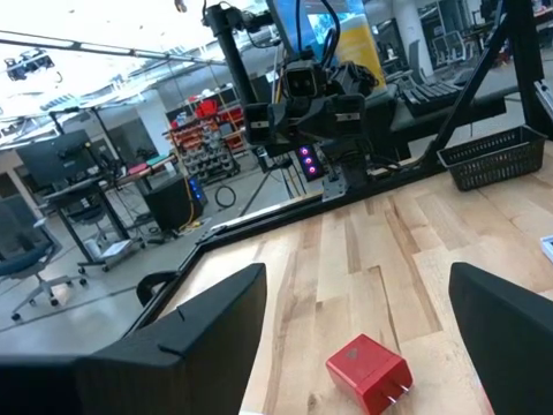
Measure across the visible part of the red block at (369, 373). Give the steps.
Real span ≈ 4.6 cm
Edge pixels: (349, 393), (392, 352)
Span in the image = √((392 - 349)² + (393 - 352)²) = 59 px
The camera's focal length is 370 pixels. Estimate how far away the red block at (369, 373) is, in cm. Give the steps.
Distance = focal length × real span / span in the image = 370 × 4.6 / 59 = 28.8 cm
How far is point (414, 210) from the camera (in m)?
0.617
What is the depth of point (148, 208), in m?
5.105
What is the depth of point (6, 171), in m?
4.477
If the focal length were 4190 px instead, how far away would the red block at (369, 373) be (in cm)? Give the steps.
Distance = focal length × real span / span in the image = 4190 × 4.6 / 59 = 326.7 cm
